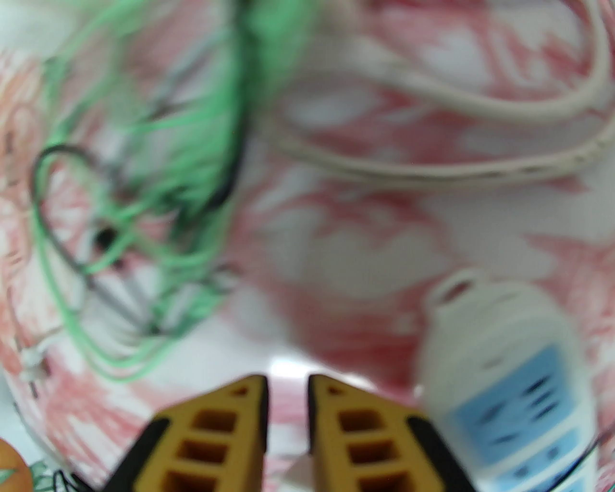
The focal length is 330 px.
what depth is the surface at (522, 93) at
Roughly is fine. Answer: 7cm
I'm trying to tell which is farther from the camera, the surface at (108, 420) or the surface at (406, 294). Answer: the surface at (108, 420)
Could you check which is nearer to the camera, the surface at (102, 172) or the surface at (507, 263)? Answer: the surface at (507, 263)
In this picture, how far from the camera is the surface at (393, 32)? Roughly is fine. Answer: 8cm
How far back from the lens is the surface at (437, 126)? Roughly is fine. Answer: 8cm
